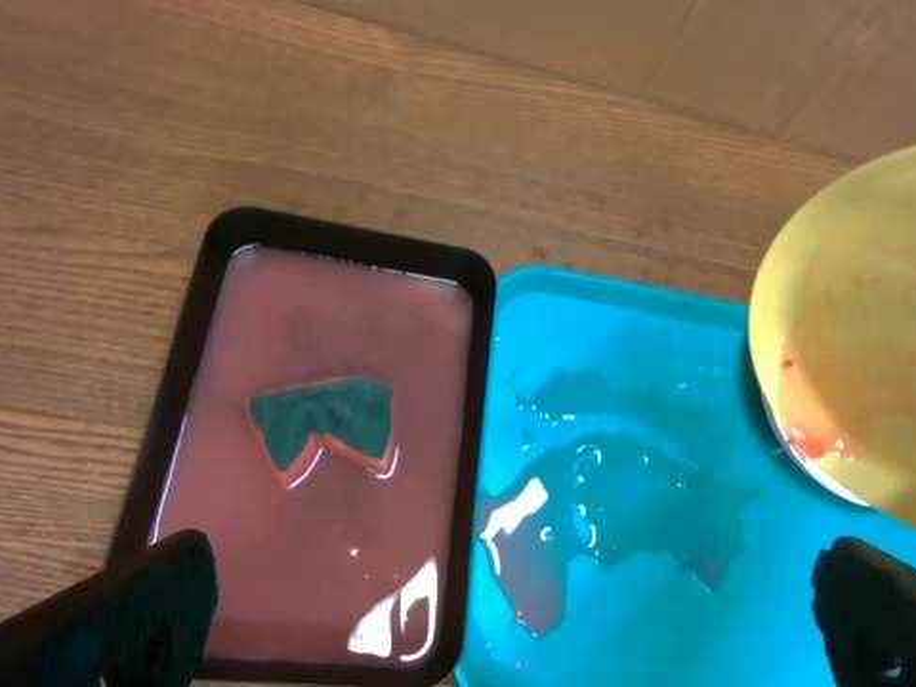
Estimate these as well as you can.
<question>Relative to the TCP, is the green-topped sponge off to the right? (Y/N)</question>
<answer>N</answer>
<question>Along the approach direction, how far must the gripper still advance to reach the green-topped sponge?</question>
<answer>About 262 millimeters along the axis.</answer>
